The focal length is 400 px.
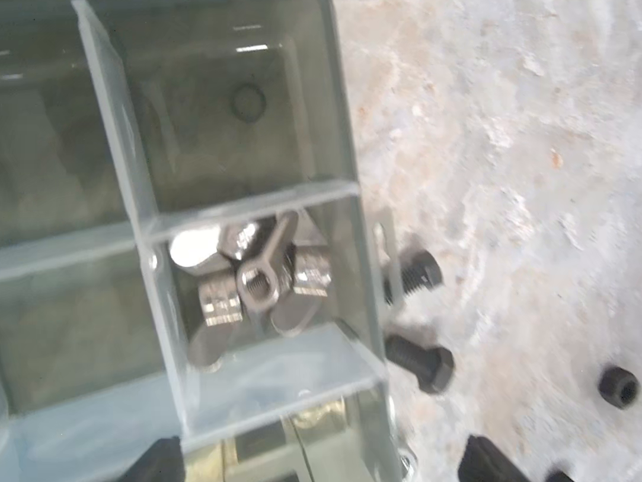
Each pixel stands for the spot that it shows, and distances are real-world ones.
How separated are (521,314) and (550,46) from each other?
0.142m

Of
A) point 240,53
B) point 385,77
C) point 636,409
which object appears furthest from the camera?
point 636,409

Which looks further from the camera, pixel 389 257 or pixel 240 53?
pixel 389 257

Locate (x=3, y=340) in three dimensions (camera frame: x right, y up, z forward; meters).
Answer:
(-0.127, -0.037, 0.161)

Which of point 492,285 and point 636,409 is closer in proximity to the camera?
point 492,285

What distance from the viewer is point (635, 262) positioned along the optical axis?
25.7 cm

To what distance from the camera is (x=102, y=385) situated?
0.174 m

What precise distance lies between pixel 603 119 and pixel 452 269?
126 millimetres

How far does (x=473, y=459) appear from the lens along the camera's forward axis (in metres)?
0.089

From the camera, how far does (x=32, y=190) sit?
155 millimetres

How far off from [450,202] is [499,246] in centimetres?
4.1

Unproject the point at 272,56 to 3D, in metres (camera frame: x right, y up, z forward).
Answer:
(-0.021, 0.075, 0.172)

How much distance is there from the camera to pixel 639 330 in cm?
26.8

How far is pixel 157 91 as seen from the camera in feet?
0.528

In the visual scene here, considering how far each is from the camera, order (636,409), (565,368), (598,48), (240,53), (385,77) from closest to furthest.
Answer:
(240,53) < (385,77) < (598,48) < (565,368) < (636,409)

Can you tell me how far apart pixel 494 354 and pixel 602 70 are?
0.166 metres

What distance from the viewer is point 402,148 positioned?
0.199 m

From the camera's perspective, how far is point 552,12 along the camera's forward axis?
21.1 cm

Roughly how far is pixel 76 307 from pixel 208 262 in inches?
2.26

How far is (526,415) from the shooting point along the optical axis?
251mm

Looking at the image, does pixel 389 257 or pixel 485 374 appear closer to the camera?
pixel 389 257

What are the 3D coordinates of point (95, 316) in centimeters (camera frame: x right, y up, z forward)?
(-9.5, -2.9, 16.9)

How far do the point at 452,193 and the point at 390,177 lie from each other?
3.7 cm
